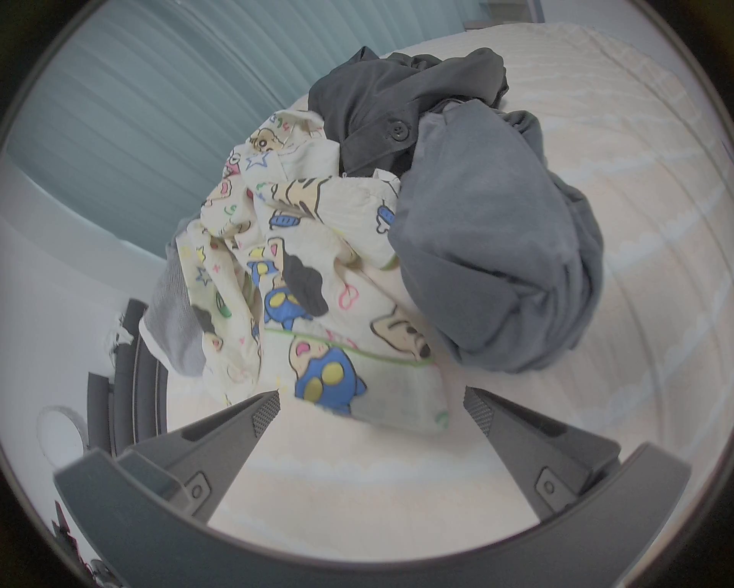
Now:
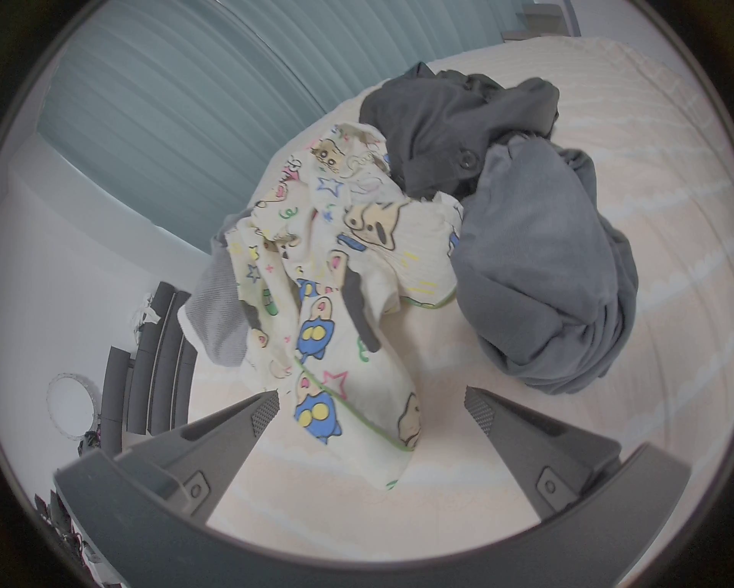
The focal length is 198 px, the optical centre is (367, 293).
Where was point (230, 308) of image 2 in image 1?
[187, 314]
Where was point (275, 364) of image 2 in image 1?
[232, 368]
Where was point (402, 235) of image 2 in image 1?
[324, 212]
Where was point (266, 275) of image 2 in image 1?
[213, 275]
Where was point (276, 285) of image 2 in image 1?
[224, 284]
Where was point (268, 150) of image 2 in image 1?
[228, 151]
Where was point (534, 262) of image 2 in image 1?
[469, 223]
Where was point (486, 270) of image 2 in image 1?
[418, 240]
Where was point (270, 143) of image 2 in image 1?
[230, 144]
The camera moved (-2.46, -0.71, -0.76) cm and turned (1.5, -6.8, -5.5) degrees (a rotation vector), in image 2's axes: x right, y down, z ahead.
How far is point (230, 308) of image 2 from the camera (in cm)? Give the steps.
Match in image 1: (187, 314)
Lens distortion: too large to triangulate
Depth ≈ 22.5 cm
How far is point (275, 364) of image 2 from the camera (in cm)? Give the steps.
Match in image 1: (232, 368)
Lens distortion: too large to triangulate
Depth ≈ 18.0 cm
